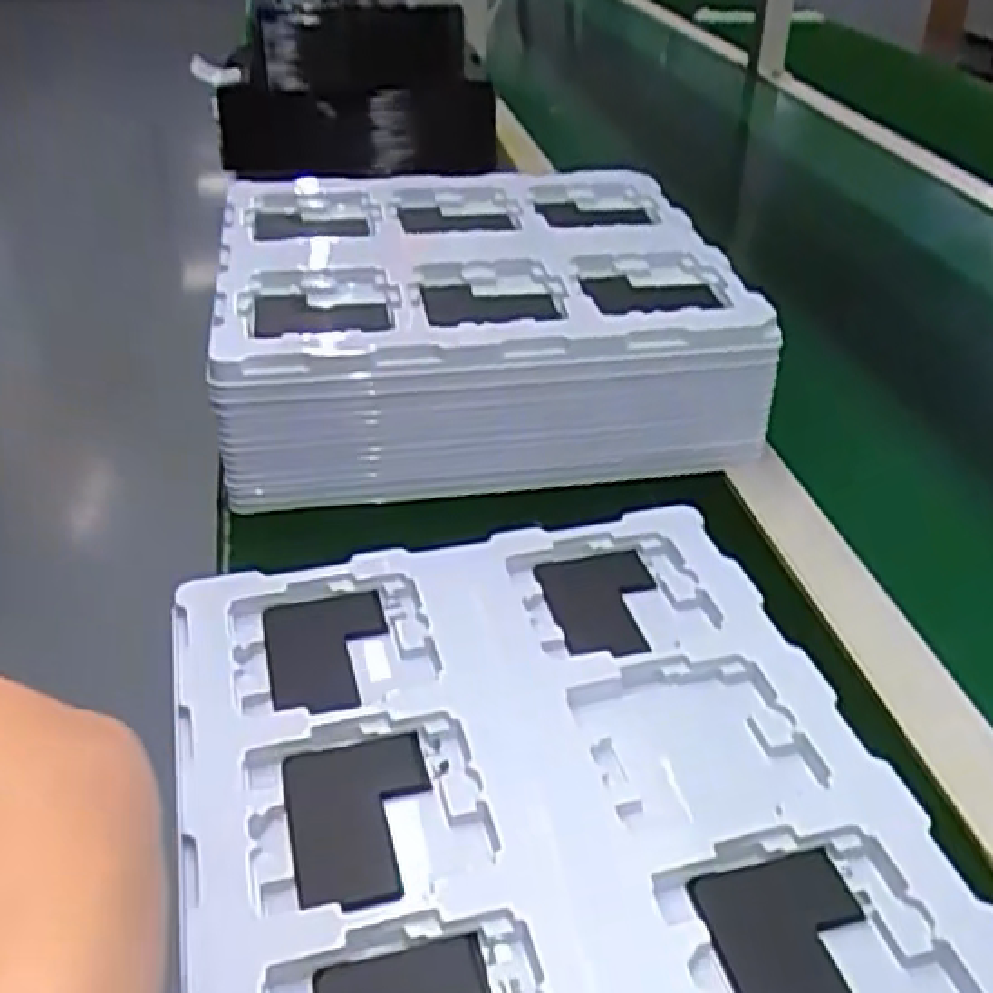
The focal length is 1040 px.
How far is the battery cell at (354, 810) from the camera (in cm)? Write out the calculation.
Edge pixels: (355, 744), (355, 910)
Actual span ≈ 6.6 cm
Span in pixels = 910 - 744 = 166 px
Depth = focal length * actual span / span in pixels = 1040 * 6.6 / 166 = 41.3 cm
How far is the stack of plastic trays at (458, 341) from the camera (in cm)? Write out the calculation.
Edge pixels: (207, 348), (778, 319)
Actual span ≈ 38.0 cm
Span in pixels = sqrt((778 - 207)^2 + (348 - 319)^2) = 572 px
Depth = focal length * actual span / span in pixels = 1040 * 38.0 / 572 = 69.1 cm
